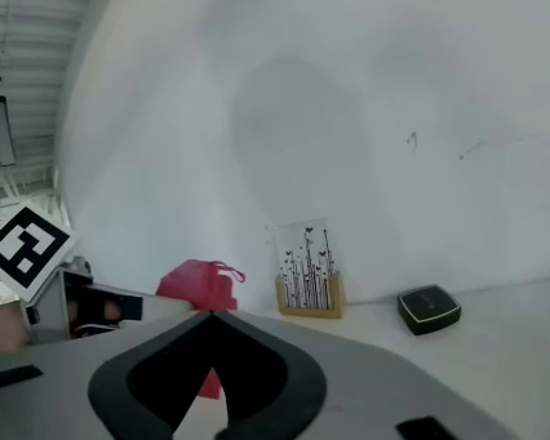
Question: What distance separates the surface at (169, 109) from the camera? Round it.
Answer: 14 in

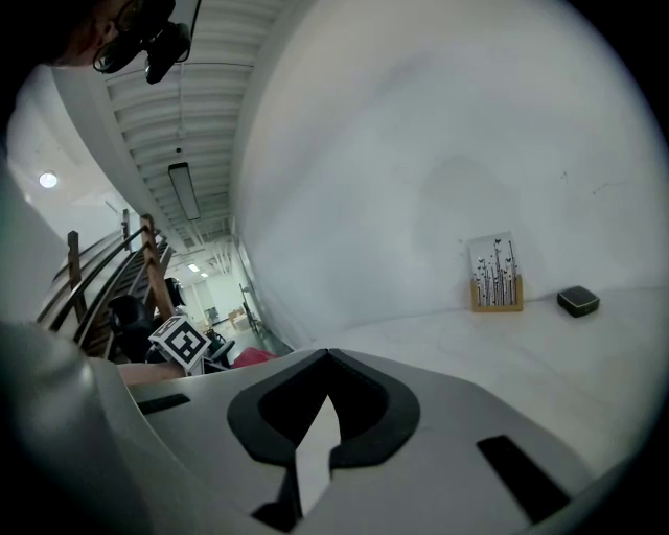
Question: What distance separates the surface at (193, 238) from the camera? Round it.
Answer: 92 in

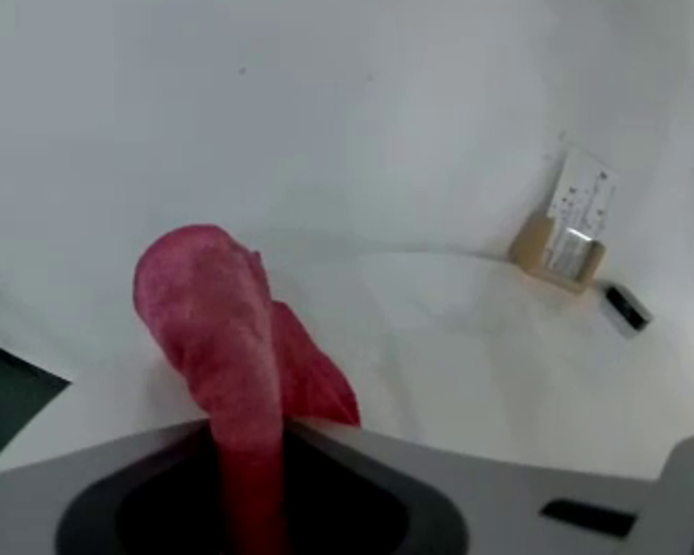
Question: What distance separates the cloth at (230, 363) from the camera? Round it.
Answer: 3 in

